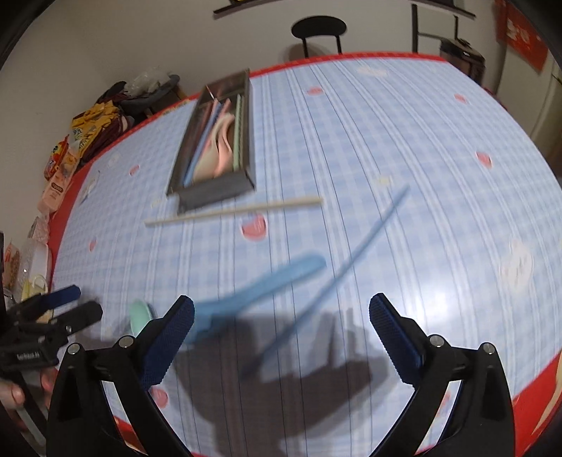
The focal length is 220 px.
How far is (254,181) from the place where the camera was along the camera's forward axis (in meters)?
0.23

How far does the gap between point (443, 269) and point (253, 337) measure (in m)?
0.17

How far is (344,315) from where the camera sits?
0.497ft

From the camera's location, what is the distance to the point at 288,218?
202mm

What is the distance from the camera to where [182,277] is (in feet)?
0.67

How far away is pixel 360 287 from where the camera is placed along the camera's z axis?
6.21 inches

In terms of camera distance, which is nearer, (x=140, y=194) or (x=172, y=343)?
(x=172, y=343)

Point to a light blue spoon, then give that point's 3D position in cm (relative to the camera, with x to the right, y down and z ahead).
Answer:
(253, 292), at (-2.1, 4.8, 15.8)

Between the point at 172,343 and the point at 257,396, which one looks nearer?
the point at 172,343

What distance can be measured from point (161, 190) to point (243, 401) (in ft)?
0.93

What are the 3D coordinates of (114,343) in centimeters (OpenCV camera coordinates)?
(-21.2, 14.3, 18.5)

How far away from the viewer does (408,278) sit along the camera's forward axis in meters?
0.15

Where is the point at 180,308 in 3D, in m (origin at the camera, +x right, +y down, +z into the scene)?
(-0.048, 0.038, 0.092)

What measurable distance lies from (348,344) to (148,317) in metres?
0.18

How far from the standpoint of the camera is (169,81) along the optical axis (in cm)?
76.3

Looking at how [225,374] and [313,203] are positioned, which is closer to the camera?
[225,374]

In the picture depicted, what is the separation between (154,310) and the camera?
0.19 m

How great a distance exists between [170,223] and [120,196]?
176 mm
